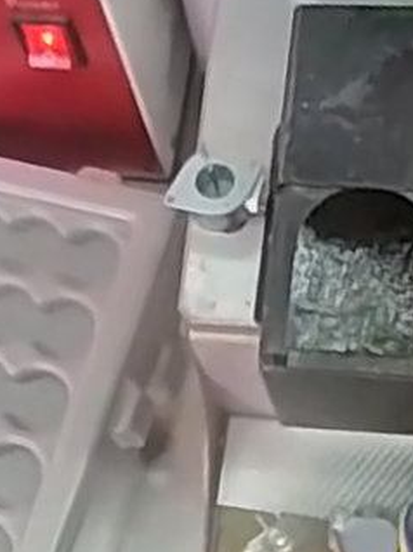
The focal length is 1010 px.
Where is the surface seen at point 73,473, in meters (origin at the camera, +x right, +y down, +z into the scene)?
(-0.057, 0.084, 0.433)

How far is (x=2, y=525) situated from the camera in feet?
1.44

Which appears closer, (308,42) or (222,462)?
(308,42)

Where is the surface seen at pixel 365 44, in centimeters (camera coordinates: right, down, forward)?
(4.6, -6.6, 29.9)

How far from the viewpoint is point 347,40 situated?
0.30m

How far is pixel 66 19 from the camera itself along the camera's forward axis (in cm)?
43.7

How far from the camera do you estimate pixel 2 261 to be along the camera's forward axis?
1.645ft

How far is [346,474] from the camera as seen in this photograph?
0.42 m

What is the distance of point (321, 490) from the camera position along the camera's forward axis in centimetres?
41.5

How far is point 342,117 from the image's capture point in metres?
0.29

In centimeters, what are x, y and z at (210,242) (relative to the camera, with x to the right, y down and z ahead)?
(0.2, -1.1, 35.2)

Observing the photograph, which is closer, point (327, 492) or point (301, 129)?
point (301, 129)

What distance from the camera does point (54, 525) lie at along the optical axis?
0.42 meters

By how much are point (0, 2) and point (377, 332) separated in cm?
21.9

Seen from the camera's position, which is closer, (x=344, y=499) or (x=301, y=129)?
(x=301, y=129)

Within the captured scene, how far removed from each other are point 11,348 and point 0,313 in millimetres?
20

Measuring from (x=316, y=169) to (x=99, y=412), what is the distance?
0.647 ft

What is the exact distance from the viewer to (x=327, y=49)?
0.985ft

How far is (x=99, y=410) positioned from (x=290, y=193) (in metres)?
0.19

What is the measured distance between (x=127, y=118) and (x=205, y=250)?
0.16m
